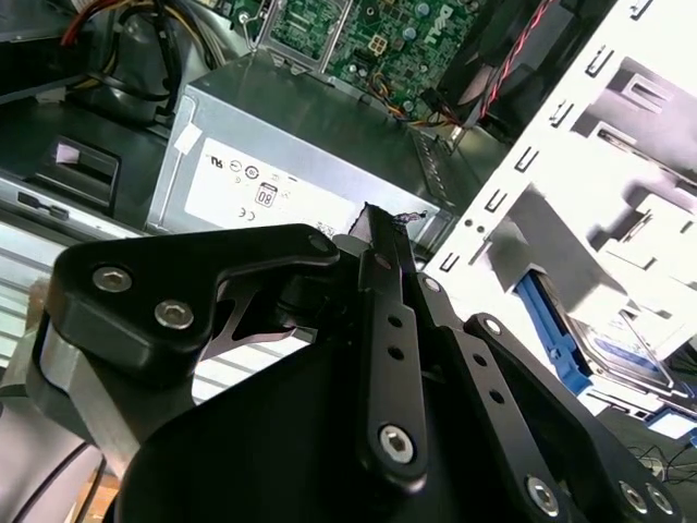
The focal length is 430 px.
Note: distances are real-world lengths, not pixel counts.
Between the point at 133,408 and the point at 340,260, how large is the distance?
67mm

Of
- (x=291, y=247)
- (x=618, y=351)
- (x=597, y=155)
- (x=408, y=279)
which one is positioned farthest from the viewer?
(x=597, y=155)

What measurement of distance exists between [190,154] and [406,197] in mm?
106

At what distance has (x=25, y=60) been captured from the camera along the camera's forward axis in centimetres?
25.2

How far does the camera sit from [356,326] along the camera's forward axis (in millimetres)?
92

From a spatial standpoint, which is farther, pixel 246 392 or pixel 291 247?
pixel 291 247

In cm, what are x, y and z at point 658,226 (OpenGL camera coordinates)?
(26.8, 2.8, -36.8)

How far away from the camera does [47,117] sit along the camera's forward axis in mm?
297

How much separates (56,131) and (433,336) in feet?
1.005

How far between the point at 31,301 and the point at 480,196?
0.468m

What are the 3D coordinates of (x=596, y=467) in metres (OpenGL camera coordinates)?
(0.046, -0.039, -0.079)

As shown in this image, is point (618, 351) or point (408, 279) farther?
point (618, 351)

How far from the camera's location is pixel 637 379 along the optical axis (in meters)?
0.289

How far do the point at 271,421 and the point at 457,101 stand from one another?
0.685ft

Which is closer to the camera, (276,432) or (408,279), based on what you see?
(276,432)

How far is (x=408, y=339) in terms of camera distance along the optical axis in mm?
89

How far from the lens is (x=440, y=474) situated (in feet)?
0.227

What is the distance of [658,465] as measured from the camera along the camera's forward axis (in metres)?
1.821

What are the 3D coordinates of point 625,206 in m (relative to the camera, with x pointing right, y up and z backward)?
(0.242, 0.046, -0.371)

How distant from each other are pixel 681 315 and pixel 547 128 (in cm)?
38.9

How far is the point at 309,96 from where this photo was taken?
0.271 m

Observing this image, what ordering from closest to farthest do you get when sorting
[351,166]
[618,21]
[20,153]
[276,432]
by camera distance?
[276,432]
[618,21]
[351,166]
[20,153]

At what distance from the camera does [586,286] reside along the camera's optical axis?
0.258m
